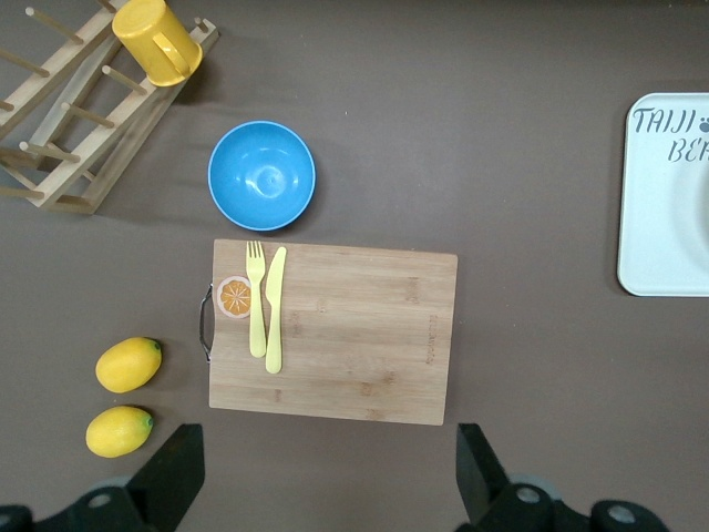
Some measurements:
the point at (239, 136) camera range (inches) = 21.0
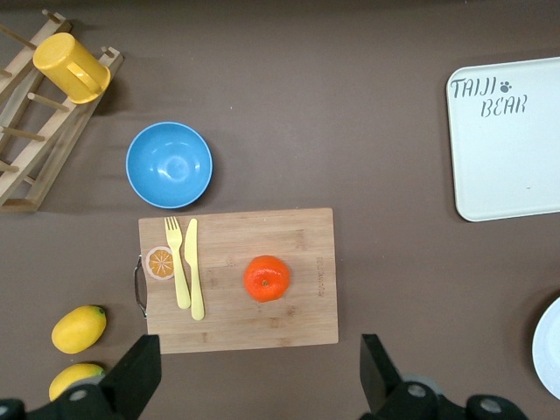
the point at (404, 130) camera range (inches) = 22.9
